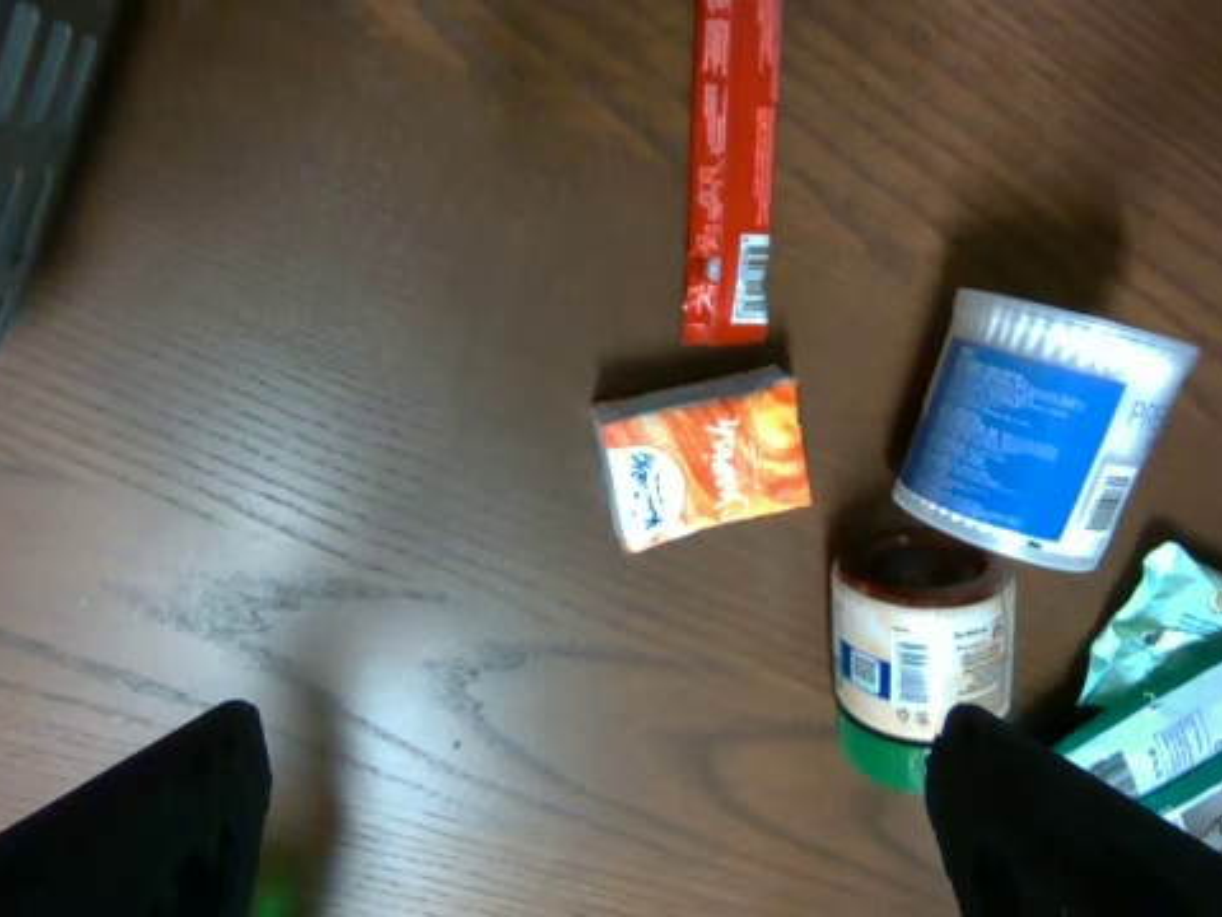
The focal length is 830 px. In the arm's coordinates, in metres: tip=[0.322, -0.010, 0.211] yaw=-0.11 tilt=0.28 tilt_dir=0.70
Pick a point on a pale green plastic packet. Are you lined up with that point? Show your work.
Pale green plastic packet: pixel (1187, 602)
Going straight down, the gripper lands at: (473, 400)
Error right in the picture ≈ 0.308 m
Error up in the picture ≈ -0.095 m
Picture right, in the arm's axes = (cos(yaw), sin(yaw)) = (cos(-0.11), sin(-0.11)) = (0.994, -0.110)
Picture up, in the arm's axes = (-sin(yaw), cos(yaw)) = (0.110, 0.994)
Move = error right × picture right + error up × picture up = 0.308 × (0.994, -0.110) + (-0.095) × (0.110, 0.994) = (0.296, -0.128) m
New position = tip + move = (0.322, -0.010) + (0.296, -0.128) = (0.618, -0.138) m
Distance to move = √(0.296² + (-0.128)²) = 0.322 m
Lined up (within 0.02 m)? 0.322 ≥ 0.02, so no
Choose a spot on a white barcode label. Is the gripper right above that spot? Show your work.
White barcode label: pixel (752, 243)
Going straight down, the gripper lands at: (473, 400)
Error right in the picture ≈ 0.099 m
Error up in the picture ≈ 0.057 m
Picture right, in the arm's axes = (cos(yaw), sin(yaw)) = (cos(-0.11), sin(-0.11)) = (0.994, -0.110)
Picture up, in the arm's axes = (-sin(yaw), cos(yaw)) = (0.110, 0.994)
Move = error right × picture right + error up × picture up = 0.099 × (0.994, -0.110) + 0.057 × (0.110, 0.994) = (0.105, 0.046) m
New position = tip + move = (0.322, -0.010) + (0.105, 0.046) = (0.427, 0.036) m
Distance to move = √(0.105² + 0.046²) = 0.115 m
Lined up (within 0.02 m)? 0.115 ≥ 0.02, so no
